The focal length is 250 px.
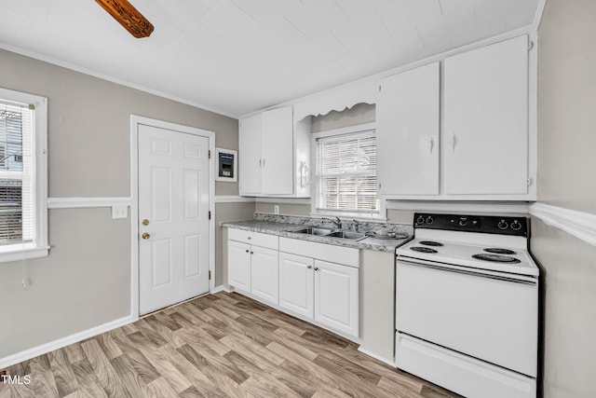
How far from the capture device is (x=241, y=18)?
158 cm

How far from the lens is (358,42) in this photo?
184cm

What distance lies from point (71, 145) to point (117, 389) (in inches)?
78.3

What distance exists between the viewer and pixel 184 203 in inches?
118

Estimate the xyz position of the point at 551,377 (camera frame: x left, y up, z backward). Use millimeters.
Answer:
(-1246, -873, -1213)

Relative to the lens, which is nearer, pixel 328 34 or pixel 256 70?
pixel 328 34

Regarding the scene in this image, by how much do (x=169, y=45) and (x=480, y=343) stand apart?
2.96 metres

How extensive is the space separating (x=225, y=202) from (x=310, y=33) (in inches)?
92.9

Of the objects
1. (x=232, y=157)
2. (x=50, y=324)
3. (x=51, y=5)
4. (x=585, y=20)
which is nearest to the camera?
(x=585, y=20)

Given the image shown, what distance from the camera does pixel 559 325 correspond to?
110cm

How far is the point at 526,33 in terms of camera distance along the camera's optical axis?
1.64 meters

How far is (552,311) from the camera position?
122 cm

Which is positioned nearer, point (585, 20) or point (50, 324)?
point (585, 20)

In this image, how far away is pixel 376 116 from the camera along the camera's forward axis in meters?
2.24

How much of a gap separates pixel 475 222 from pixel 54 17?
10.9ft

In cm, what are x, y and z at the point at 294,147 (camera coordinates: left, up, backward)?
(4, 60, -290)

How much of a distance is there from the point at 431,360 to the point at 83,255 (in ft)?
9.83

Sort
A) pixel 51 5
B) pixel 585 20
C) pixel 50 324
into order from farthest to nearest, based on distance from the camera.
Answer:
pixel 50 324, pixel 51 5, pixel 585 20

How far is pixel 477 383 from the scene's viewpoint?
156 cm

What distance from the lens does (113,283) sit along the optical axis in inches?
96.4

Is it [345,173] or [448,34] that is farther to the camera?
[345,173]

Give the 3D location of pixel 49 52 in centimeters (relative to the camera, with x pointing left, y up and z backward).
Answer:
(199, 117, -198)

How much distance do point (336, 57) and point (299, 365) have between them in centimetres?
250
